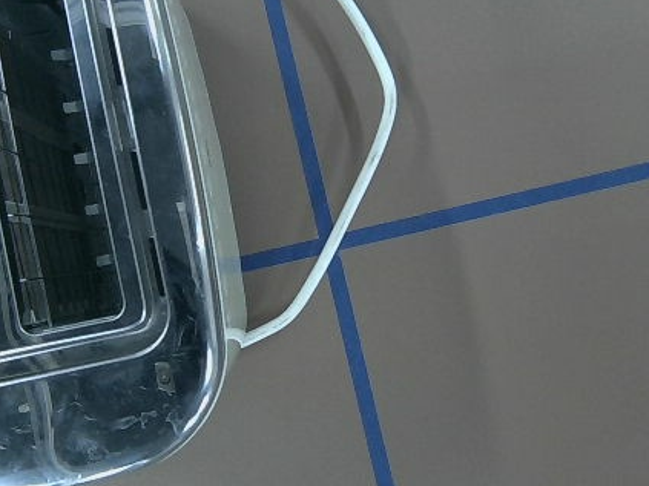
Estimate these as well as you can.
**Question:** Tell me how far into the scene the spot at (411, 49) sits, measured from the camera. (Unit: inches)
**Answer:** Its depth is about 17.7 inches.

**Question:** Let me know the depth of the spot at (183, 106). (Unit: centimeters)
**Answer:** Maybe 25.5 centimeters.

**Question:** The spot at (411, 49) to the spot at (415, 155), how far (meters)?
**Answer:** About 0.067 meters apart.

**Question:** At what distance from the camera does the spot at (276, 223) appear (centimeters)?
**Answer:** Approximately 44.4 centimeters.

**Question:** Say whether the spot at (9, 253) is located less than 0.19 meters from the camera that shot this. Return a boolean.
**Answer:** false

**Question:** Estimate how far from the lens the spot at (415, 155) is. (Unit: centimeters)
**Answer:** Approximately 44.9 centimeters.

